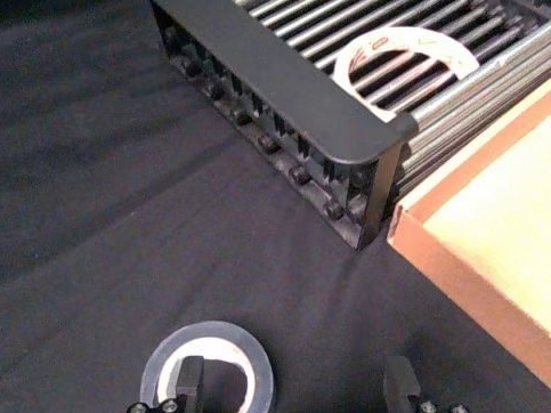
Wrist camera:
[request] Depth to pixel <550, 382>, please. I need it in cm. Number only.
[reply] 19.9
[request] From the camera's point of view, is pixel <288, 374> or pixel <59, 175> farther away?
[reply] pixel <59, 175>
[request] What's the range from the camera to pixel <99, 359>? I need it in cm. Number only.
[reply] 22.4
[request] Distance of pixel <550, 382> relative to pixel <15, 100>? I need it in cm. Number only.
[reply] 38.4
[request] Estimate the true distance between pixel <288, 374> and pixel <37, 404>. I need it in cm. Number only.
[reply] 12.4
[request] Which one is closer up, pixel <37, 404> or pixel <408, 89>?
[reply] pixel <37, 404>
